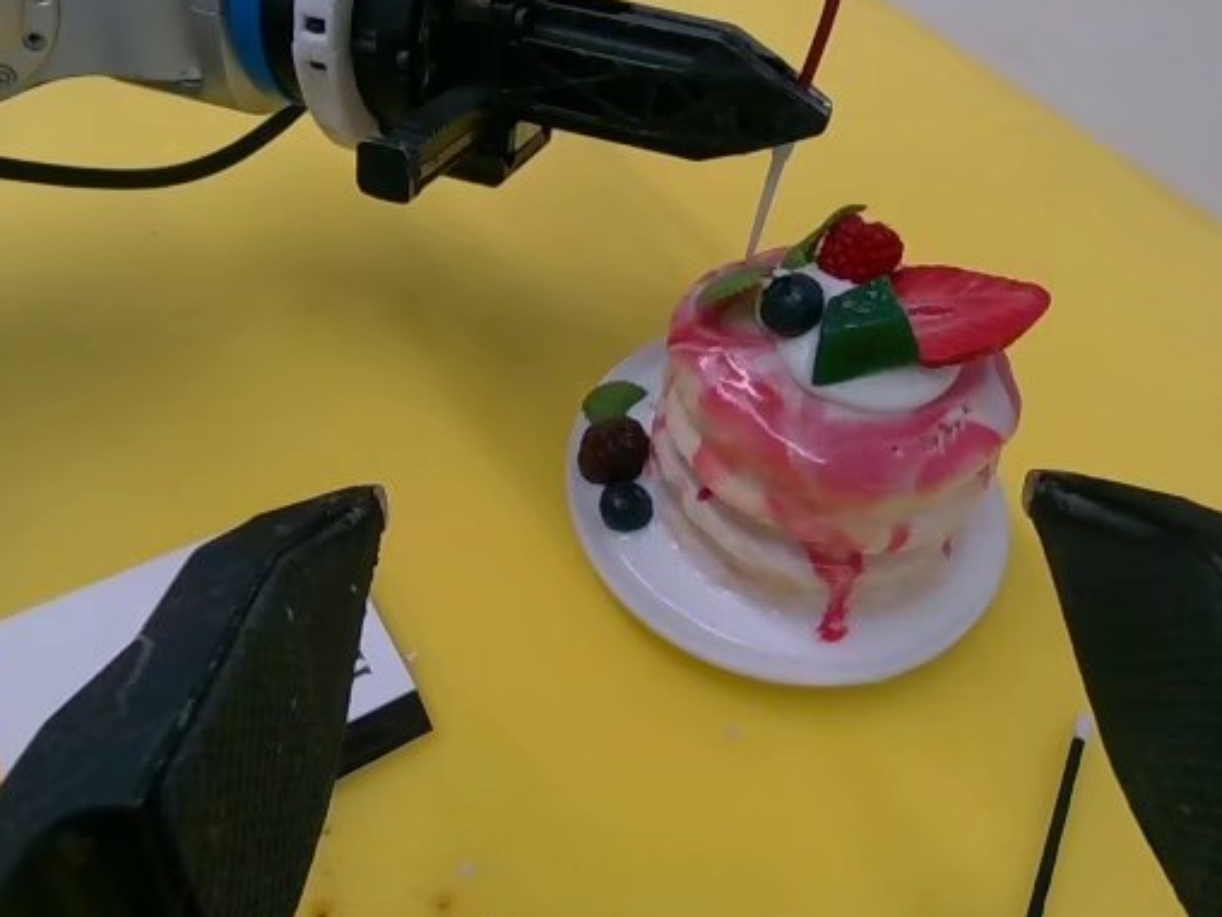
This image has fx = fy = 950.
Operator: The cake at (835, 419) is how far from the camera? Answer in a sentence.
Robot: That's 8.0 inches.
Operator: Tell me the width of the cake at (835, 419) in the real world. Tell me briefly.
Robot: Around 3.2 inches across.
